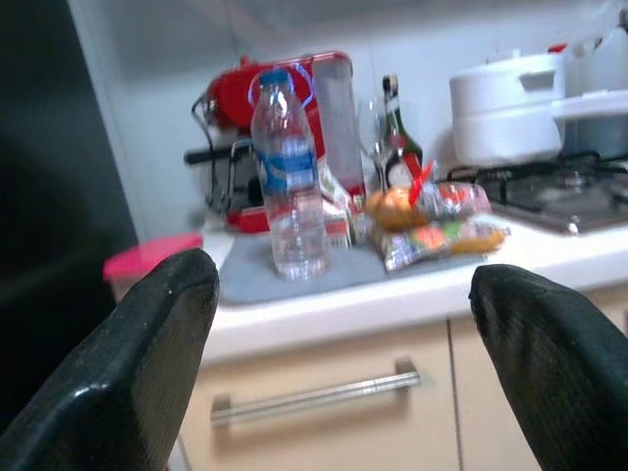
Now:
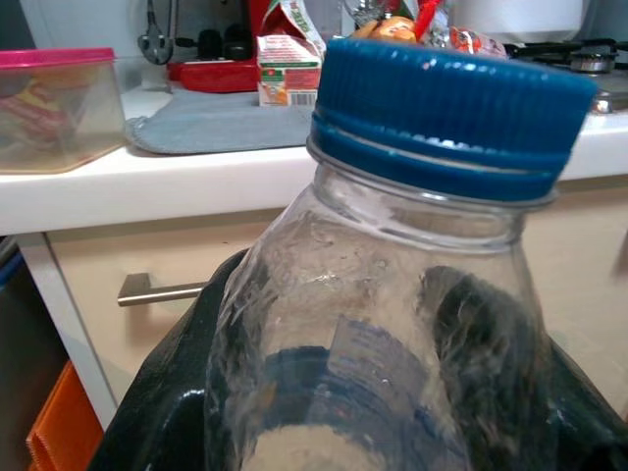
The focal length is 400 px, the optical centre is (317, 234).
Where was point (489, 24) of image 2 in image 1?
[482, 150]
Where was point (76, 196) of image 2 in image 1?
hidden
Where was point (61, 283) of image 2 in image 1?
hidden
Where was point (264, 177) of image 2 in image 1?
[309, 316]
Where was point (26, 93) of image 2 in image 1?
hidden
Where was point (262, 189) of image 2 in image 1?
[309, 325]
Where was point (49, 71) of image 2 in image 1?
hidden
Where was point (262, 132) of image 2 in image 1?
[305, 279]
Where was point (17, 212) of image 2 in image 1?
hidden
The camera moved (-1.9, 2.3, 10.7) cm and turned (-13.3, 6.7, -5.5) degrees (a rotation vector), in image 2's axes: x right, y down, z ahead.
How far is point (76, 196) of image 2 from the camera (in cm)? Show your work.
Same point in image 1: hidden, so can't triangulate
Estimated depth ≈ 24.5 cm
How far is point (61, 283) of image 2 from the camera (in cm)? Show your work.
Same point in image 1: hidden, so can't triangulate
Estimated depth ≈ 28.2 cm
